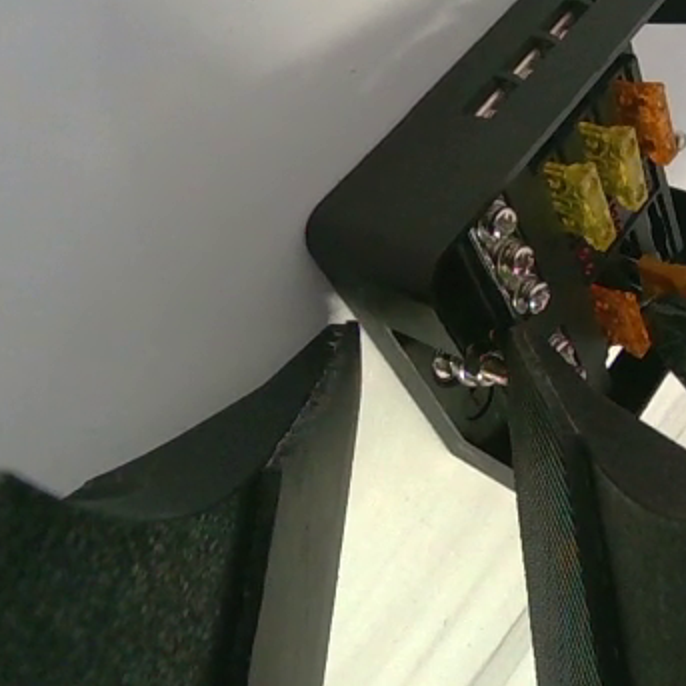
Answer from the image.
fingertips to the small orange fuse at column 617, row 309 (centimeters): 5
